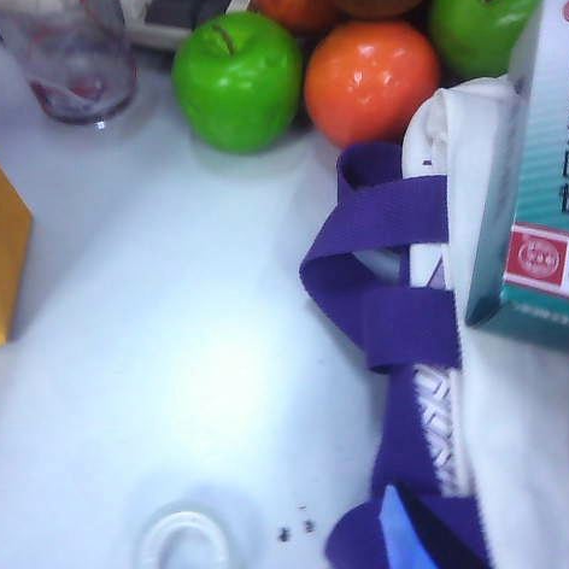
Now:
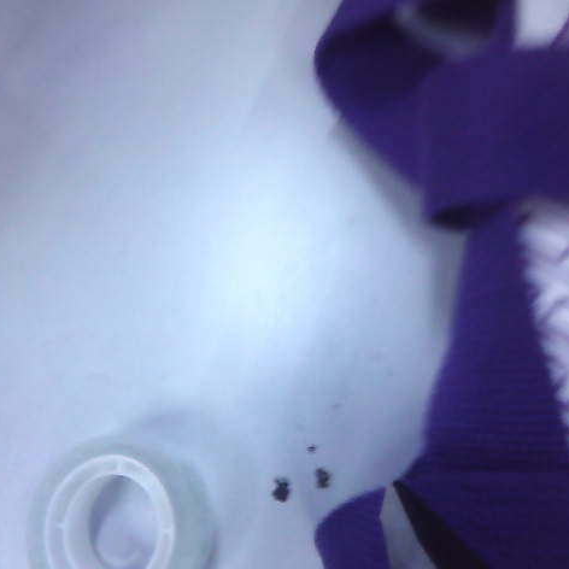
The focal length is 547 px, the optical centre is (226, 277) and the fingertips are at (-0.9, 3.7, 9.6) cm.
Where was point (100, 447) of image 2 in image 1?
[174, 508]
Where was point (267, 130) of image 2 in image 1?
[266, 301]
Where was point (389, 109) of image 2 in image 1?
[344, 300]
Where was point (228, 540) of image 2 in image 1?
[252, 567]
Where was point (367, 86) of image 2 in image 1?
[331, 285]
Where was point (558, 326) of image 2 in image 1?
[434, 427]
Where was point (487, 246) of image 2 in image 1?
[399, 384]
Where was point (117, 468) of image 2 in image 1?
[185, 521]
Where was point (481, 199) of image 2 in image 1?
[396, 361]
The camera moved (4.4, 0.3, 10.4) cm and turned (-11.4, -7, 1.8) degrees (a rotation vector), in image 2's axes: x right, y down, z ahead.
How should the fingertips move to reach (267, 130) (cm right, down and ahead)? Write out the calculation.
In image 1: (266, 301)
Lens distortion: small
Without the rotation = (266, 301) rotated by (11.4, 7, -1.8) degrees = (334, 188)
Shift in x = 334 − 267 = 67 px
Pixels from centre = 334 − 226 = 108 px
Depth = (focal length × move right − pixels from centre × move ahead) / shift = (547 × 4.4 − 108 × 10.4) / 67 = (2406.8 − 1123.2) / 67 = 1283.6 / 67 = 19.2 cm
Right of the camera = (x − centre x) × depth / focal length = (267 − 226) × 19.2 / 547 = 1.4 cm
Down from the camera = (y − centre y) × depth / focal length = (130 − 277) × 19.2 / 547 = -5.2 cm
Offset = (right, down, depth) − fingertips = (1.4, -5.2, 19.2) − (-0.9, 3.7, 9.6) = (2.3, -8.9, 9.6) cm
Between the fingers? no
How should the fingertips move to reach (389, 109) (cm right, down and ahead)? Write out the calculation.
In image 1: (344, 300)
Lens distortion: small
Without the rotation = (344, 300) rotated by (11.4, 7, -1.8) degrees = (417, 184)
Shift in y = 184 − 109 = 75 px
Pixels from centre = 184 − 277 = -93 px
Depth = (focal length × move down − pixels from centre × move ahead) / shift = (547 × 0.3 − (-93) × 10.4) / 75 = (164.1 − (-967.2)) / 75 = 1131.3 / 75 = 15.1 cm
Right of the camera = (x − centre x) × depth / focal length = (389 − 226) × 15.1 / 547 = 4.5 cm
Down from the camera = (y − centre y) × depth / focal length = (109 − 277) × 15.1 / 547 = -4.6 cm
Offset = (right, down, depth) − fingertips = (4.5, -4.6, 15.1) − (-0.9, 3.7, 9.6) = (5.4, -8.3, 5.5) cm
Between the fingers? no
